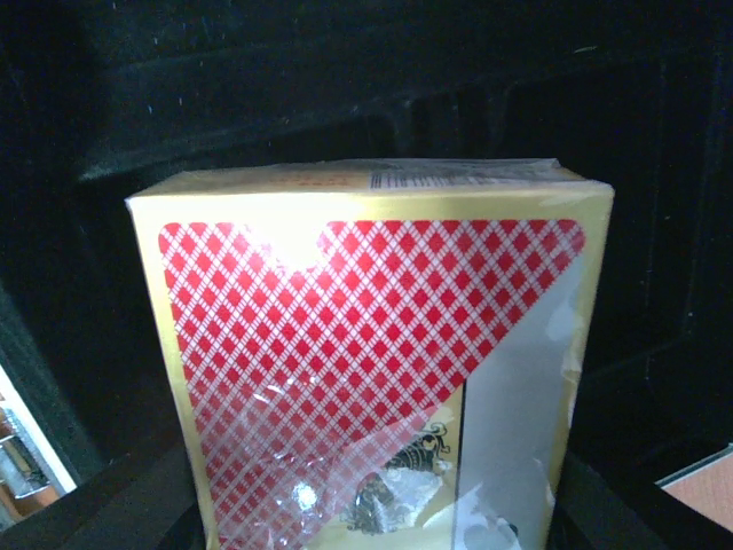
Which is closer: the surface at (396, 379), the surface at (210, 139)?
The surface at (396, 379) sits closer.
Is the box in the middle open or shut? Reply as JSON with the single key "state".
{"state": "shut"}
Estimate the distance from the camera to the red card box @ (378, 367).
2.6 inches from the camera.
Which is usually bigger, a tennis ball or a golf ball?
A tennis ball
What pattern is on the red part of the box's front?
It has red diamonds separated by a criss-cross lattice of white lines.
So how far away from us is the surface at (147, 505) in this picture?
The surface at (147, 505) sits about 2.3 inches away.
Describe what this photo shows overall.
A card box in shiny clear wrapping fills much of the view, with bright glare on its front. Behind it is a dark, black surface with ridges and scuffs, and small bits of a lighter background show at the lower corners.
